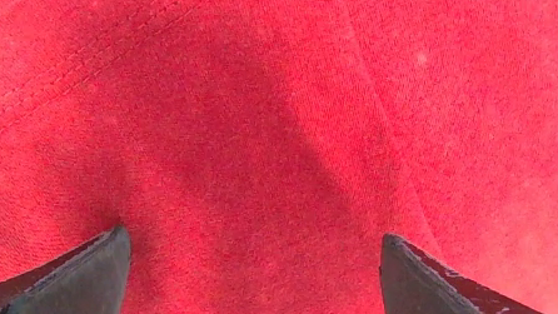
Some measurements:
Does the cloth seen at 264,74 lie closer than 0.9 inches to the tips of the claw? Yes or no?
no

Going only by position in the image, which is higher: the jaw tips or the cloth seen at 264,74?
the cloth seen at 264,74

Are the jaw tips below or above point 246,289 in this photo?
above

